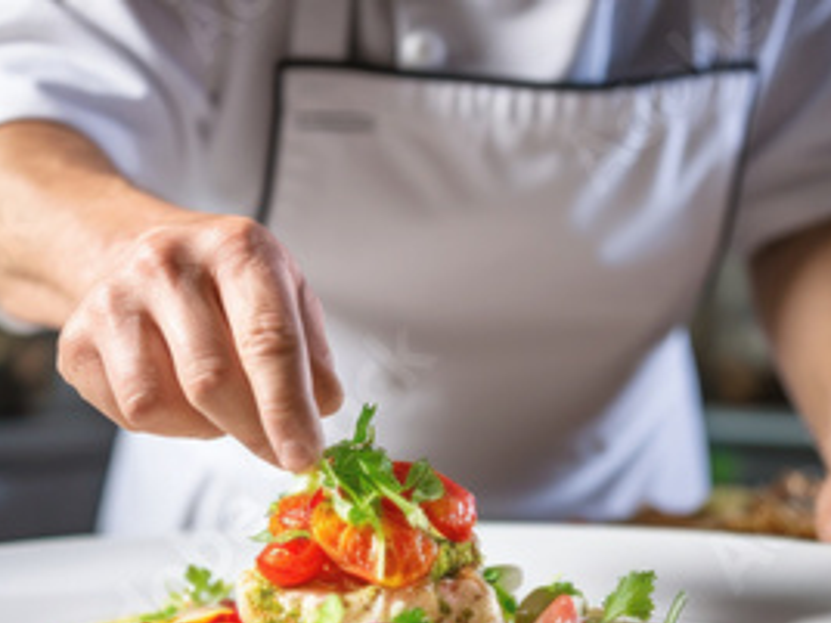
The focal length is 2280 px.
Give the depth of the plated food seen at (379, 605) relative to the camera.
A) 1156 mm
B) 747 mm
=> B
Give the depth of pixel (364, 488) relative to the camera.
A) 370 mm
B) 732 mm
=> B
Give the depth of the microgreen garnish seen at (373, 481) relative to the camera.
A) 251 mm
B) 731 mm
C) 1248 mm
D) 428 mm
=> B
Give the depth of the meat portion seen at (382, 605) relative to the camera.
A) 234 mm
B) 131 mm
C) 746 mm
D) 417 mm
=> C
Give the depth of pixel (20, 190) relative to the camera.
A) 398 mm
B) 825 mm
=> B
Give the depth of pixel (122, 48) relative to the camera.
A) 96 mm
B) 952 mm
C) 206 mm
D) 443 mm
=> B
